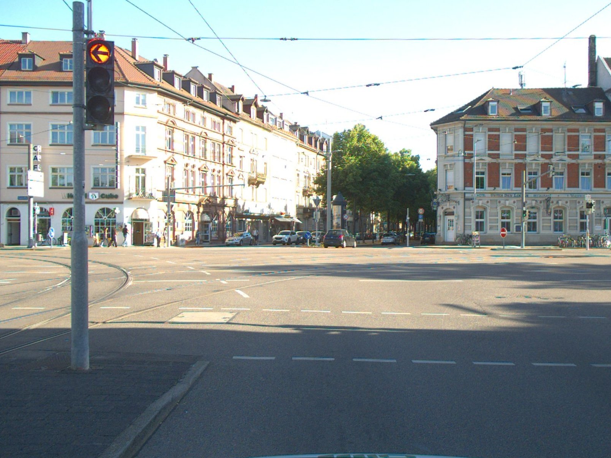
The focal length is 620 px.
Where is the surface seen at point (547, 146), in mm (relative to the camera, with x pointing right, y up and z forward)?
(22735, 7403, 57050)

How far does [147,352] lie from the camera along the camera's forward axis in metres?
7.10

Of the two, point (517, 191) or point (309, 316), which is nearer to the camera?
point (309, 316)

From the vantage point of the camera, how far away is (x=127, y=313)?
10.2 meters

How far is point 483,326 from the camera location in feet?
30.9

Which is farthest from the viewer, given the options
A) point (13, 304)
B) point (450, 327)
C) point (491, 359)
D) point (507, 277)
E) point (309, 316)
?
point (507, 277)

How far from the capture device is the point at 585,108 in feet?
191

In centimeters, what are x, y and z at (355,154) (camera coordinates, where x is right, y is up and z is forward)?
(550, 789, 6768)

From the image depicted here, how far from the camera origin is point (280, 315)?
1024cm

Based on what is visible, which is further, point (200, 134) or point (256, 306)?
point (200, 134)

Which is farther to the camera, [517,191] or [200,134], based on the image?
[200,134]

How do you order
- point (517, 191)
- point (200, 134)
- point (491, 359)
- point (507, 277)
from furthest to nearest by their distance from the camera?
1. point (200, 134)
2. point (517, 191)
3. point (507, 277)
4. point (491, 359)

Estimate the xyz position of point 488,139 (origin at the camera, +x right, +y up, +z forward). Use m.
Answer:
(17.19, 7.97, 57.16)

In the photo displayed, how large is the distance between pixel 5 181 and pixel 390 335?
190ft

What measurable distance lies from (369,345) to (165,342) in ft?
8.31

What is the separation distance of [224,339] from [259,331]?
2.55 ft

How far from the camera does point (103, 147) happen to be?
57981 mm

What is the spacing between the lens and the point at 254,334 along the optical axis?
331 inches

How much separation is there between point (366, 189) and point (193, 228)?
795 inches

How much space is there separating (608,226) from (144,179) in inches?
1731

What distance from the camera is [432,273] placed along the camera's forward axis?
18963 mm

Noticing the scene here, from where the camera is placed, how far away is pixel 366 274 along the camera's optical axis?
61.1 ft

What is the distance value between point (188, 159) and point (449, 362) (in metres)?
61.1
